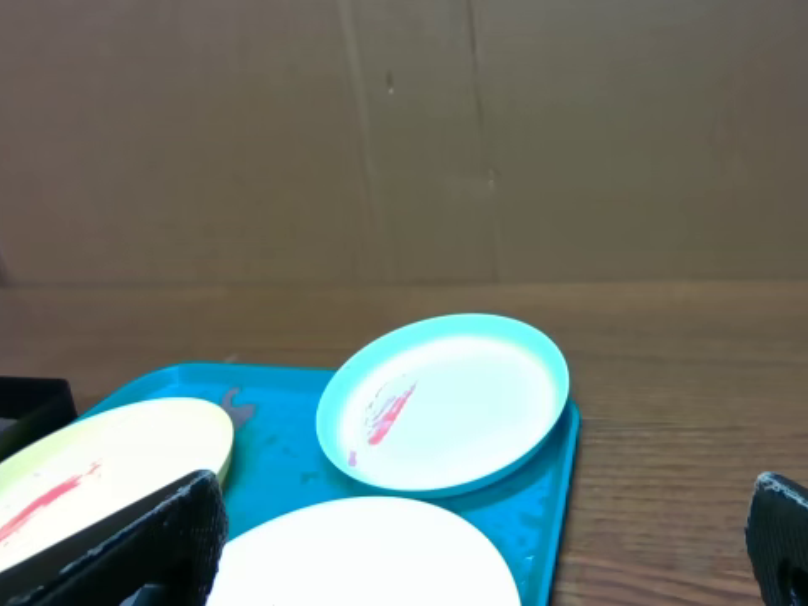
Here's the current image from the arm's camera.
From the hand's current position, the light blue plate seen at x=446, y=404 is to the left.
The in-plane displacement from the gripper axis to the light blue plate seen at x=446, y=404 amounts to 3.0 centimetres left and 17.4 centimetres down.
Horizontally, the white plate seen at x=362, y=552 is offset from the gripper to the left.
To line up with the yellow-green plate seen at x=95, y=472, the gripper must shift left.
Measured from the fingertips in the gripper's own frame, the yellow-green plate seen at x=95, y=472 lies 29.3 centimetres left, 21.5 centimetres down and 24.2 centimetres forward.
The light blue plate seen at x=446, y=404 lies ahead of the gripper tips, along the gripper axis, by 27.5 centimetres.
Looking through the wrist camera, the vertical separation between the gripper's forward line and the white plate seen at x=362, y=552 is 18.3 centimetres down.
